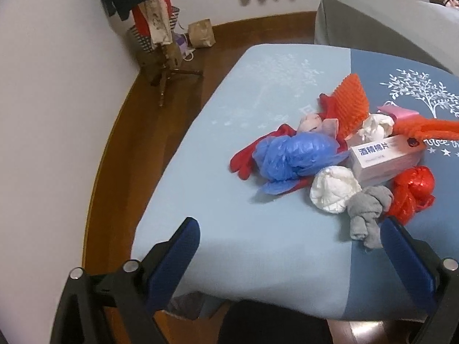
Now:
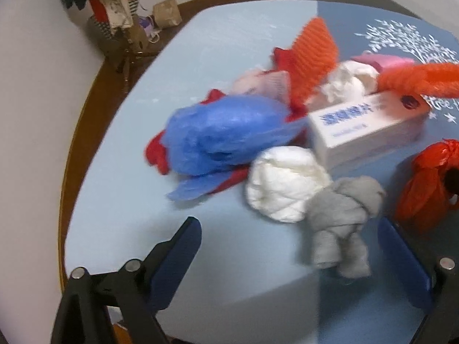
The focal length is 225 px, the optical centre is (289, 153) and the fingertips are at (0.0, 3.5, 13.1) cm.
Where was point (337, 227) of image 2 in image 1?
[366, 213]
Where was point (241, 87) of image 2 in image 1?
[307, 125]
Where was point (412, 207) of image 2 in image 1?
[395, 208]
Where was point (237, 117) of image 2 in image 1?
[312, 146]
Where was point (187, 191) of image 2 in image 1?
[274, 189]
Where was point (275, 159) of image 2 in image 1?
[332, 172]
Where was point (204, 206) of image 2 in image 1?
[277, 202]
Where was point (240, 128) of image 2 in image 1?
[313, 153]
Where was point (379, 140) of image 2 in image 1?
[391, 165]
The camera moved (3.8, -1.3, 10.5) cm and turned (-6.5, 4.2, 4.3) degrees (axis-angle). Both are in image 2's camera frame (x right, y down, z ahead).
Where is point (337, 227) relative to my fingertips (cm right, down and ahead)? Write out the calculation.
Match in image 1: (366, 213)
Lens distortion: small
Corrected for the turn = (366, 213) rotated by (6.5, -4.2, -4.3) degrees = (350, 180)
Disparity in y = 180 - 227 = -47 px
Pixels from centre = 180 - 153 = 27 px
Depth = (focal length * move down - pixels from centre * move ahead) / disparity = (225 * (-1.3) - 27 * 10.5) / (-47) = (-292.5 - 283.5) / (-47) = -576 / (-47) = 12.3 cm
Right of the camera ~ 2.8 cm
Down from the camera ~ 4.3 cm
Offset = (right, down, depth) - fingertips = (2.8, 4.3, 12.3) - (0.0, 3.5, 13.1) = (2.8, 0.8, -0.8) cm
Between the fingers? maybe
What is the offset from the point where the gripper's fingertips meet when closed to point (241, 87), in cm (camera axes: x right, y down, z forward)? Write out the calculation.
Match in image 1: (307, 125)
Lens distortion: small
Corrected for the turn = (307, 125) rotated by (6.5, -4.2, -4.3) degrees = (288, 98)
Disparity in x = 288 - 241 = 47 px
Pixels from centre = 288 - 289 = -1 px
Depth = (focal length * move right - pixels from centre * move ahead) / disparity = (225 * 3.8 - (-1) * 10.5) / 47 = (855 - (-10.5)) / 47 = 865.5 / 47 = 18.4 cm
Right of the camera ~ -4.1 cm
Down from the camera ~ -5.7 cm
Offset = (right, down, depth) - fingertips = (-4.1, -5.7, 18.4) - (0.0, 3.5, 13.1) = (-4.1, -9.2, 5.3) cm
Between the fingers? no
